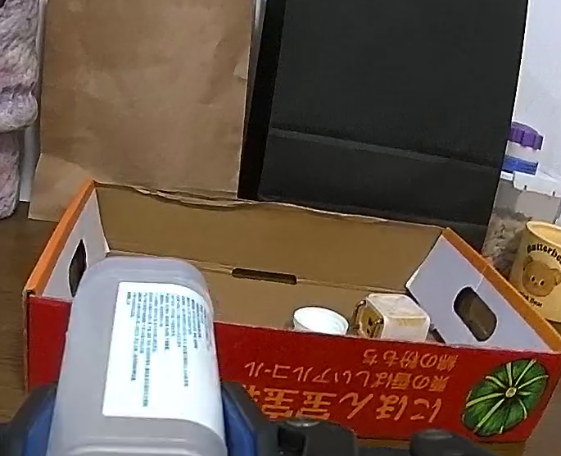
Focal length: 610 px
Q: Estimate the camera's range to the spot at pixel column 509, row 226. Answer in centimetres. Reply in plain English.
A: The spot at pixel column 509, row 226 appears at a camera distance of 64.8 cm.
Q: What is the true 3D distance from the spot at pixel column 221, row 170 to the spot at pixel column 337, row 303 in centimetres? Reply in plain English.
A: From the spot at pixel column 221, row 170 to the spot at pixel column 337, row 303 it is 17.4 cm.
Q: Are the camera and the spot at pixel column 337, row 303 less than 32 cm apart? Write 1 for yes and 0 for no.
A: 0
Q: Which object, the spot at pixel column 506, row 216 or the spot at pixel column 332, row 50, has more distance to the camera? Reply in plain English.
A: For the spot at pixel column 506, row 216 versus the spot at pixel column 332, row 50, the deeper object is the spot at pixel column 506, row 216.
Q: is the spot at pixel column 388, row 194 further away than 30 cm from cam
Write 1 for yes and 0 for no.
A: 1
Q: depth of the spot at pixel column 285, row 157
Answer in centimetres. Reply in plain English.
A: The depth of the spot at pixel column 285, row 157 is 56.7 cm.
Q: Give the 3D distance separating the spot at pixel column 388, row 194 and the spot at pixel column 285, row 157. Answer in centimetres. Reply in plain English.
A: Straight-line distance, the spot at pixel column 388, row 194 to the spot at pixel column 285, row 157: 11.1 cm.
